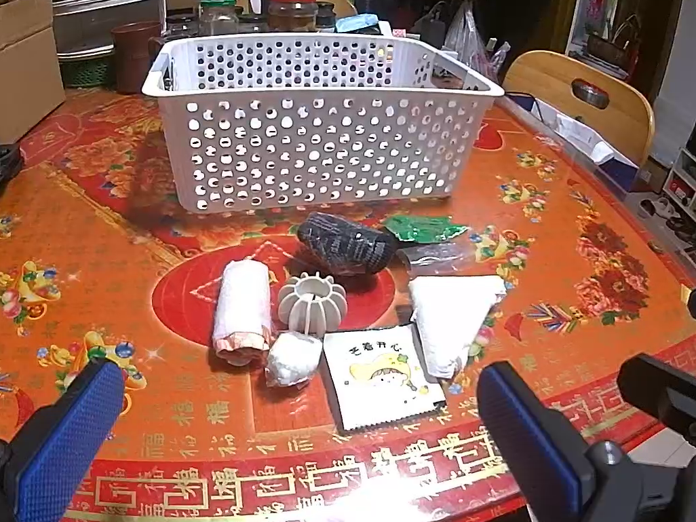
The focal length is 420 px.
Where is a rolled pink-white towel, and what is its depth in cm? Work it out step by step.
Position in the image: (242, 313)
Edges: (215, 308), (270, 316)
Span in pixels = sqrt((270 - 215)**2 + (316 - 308)**2) = 56 px
True span ~ 3.5 cm
Distance = focal length * true span / span in pixels = 420 * 3.5 / 56 = 26.2 cm
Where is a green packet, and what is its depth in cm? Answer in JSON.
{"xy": [424, 227], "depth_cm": 33.7}
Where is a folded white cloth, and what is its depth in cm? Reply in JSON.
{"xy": [451, 320], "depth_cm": 25.5}
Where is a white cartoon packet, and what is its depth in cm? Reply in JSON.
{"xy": [383, 381], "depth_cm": 23.3}
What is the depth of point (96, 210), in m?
0.371
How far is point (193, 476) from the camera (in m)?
0.194
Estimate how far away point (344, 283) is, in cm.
31.3
